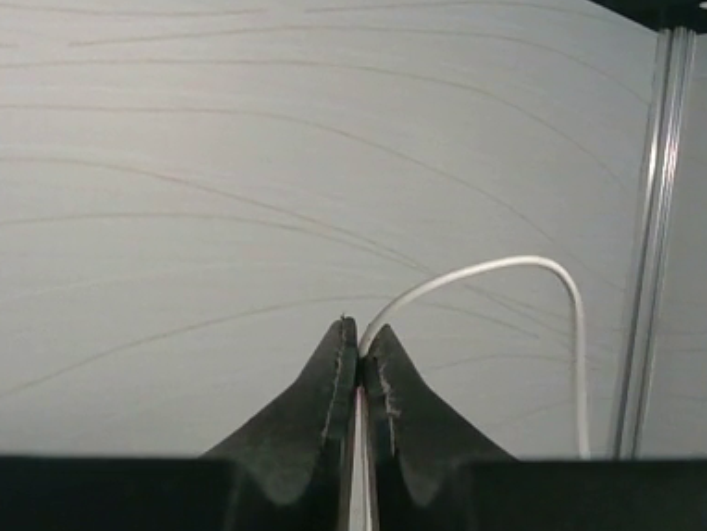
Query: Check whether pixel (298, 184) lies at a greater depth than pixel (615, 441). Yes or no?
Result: No.
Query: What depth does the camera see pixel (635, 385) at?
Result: Roughly 85.9 centimetres.
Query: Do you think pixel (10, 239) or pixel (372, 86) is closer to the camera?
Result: Pixel (10, 239).
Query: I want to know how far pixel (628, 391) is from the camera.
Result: Roughly 85.9 centimetres.
